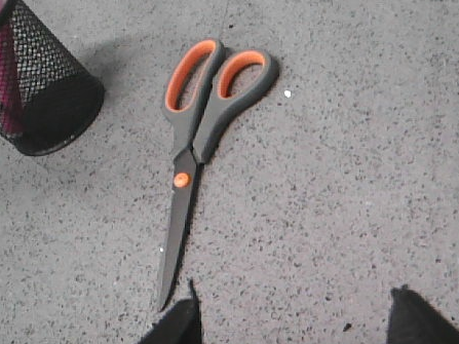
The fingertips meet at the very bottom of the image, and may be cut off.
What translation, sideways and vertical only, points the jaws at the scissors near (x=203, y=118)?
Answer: 59 mm left, 2 mm up.
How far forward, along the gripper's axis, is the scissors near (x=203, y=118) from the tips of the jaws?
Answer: 228 mm.
